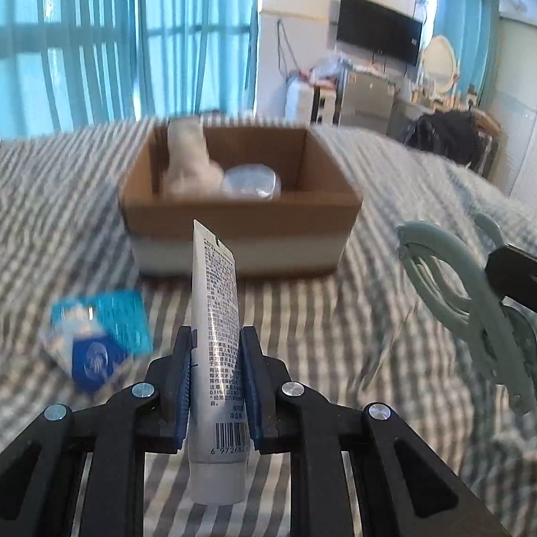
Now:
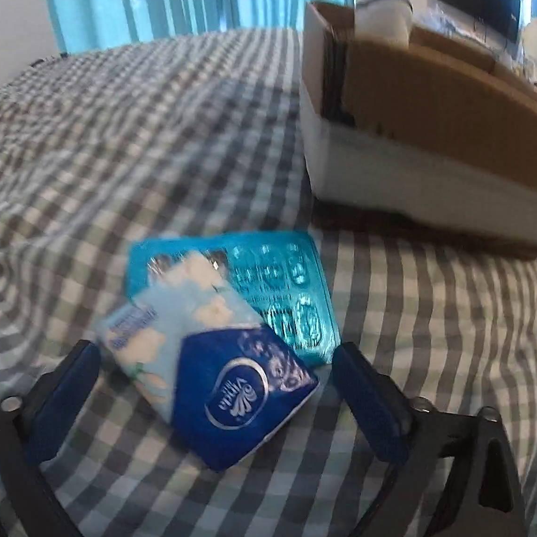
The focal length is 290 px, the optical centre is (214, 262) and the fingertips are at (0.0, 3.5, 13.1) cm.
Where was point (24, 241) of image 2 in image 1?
out of view
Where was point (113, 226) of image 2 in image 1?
[43, 294]
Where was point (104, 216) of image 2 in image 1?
[38, 290]
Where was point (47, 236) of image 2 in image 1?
[9, 301]
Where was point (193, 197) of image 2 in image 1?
[81, 277]
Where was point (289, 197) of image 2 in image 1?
[132, 271]
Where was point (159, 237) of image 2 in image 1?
[64, 299]
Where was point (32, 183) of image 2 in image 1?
out of view
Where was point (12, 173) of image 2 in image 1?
out of view
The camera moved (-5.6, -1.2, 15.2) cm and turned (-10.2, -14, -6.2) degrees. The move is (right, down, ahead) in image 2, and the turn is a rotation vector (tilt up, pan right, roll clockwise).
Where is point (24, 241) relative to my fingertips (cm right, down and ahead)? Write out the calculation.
In image 1: out of view, so can't triangulate
Depth by eye ≈ 15.2 cm
Right of the camera ≈ -11.9 cm
Down from the camera ≈ -1.3 cm
From the fingertips = (right, down, depth) - fingertips = (-11.9, -1.3, 15.2) - (0.0, 3.5, 13.1) = (-11.9, -4.8, 2.1) cm
Would closing now pinch that exact spot? no
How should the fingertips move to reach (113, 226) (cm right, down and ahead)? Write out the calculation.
In image 1: (43, 294)
Lens distortion: too large to triangulate
Depth by eye ≈ 14.3 cm
Right of the camera ≈ -5.2 cm
Down from the camera ≈ -1.9 cm
From the fingertips = (right, down, depth) - fingertips = (-5.2, -1.9, 14.3) - (0.0, 3.5, 13.1) = (-5.2, -5.4, 1.2) cm
Would closing now pinch that exact spot? no
